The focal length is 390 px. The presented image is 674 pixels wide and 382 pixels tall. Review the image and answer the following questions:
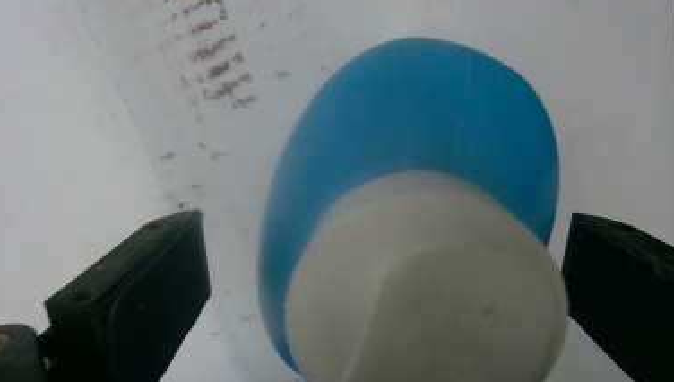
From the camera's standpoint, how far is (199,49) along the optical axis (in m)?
0.22

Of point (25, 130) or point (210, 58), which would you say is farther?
point (25, 130)

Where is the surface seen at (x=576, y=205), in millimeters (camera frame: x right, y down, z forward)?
(140, 8, 224)

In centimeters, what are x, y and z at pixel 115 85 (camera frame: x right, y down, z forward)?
(-12.9, -6.2, 22.7)

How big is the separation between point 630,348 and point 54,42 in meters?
0.29

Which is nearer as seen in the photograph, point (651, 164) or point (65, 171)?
point (651, 164)

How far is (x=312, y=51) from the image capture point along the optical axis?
214 mm

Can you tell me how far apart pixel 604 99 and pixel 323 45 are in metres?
0.16

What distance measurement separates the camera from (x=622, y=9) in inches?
7.74

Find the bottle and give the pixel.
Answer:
(411,217)

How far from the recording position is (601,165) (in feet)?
0.71

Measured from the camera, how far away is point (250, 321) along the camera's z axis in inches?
10.34

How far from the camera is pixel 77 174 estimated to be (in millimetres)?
244

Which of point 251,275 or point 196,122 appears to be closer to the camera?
point 196,122

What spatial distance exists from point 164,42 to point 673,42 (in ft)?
0.89

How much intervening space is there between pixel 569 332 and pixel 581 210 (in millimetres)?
83

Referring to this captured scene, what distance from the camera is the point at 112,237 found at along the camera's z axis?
0.834ft

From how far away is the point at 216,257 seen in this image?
25.2 cm
